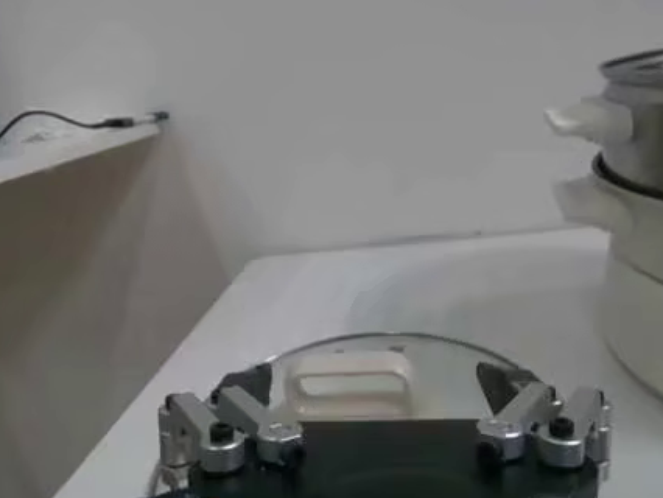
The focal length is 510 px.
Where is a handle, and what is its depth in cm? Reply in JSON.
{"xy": [346, 402], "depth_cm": 33.3}
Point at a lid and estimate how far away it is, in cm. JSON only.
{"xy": [363, 375], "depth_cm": 33.3}
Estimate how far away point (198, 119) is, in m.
0.71
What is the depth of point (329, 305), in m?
0.57
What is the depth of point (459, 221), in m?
0.70
